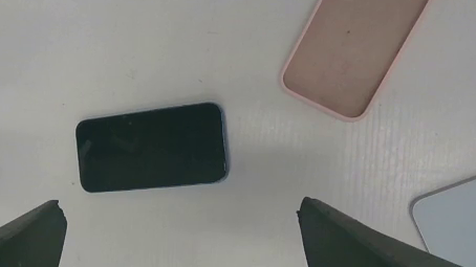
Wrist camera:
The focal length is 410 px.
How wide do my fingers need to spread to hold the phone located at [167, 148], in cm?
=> 7.0 cm
